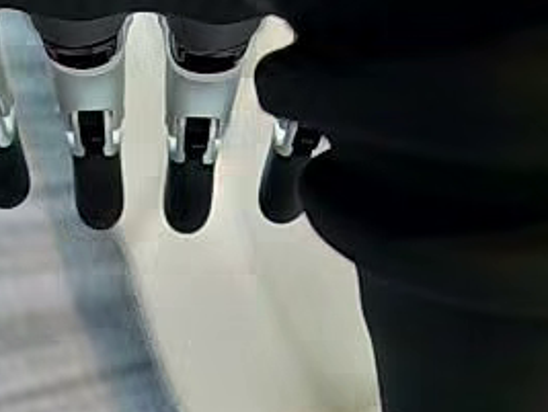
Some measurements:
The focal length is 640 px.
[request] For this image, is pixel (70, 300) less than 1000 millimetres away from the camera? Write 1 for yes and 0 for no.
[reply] 1
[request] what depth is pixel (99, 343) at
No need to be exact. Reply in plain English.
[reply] 483 millimetres from the camera.
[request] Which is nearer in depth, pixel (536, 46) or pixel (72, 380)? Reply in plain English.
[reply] The closer one is pixel (536, 46).
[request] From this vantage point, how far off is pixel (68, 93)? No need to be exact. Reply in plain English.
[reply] The depth is 157 millimetres.
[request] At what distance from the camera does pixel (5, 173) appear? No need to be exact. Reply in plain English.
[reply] Somewhere near 170 millimetres.
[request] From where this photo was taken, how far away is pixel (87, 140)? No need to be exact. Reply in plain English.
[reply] Roughly 174 millimetres from the viewpoint.
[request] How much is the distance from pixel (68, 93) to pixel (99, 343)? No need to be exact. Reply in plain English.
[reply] Looks like 362 millimetres.
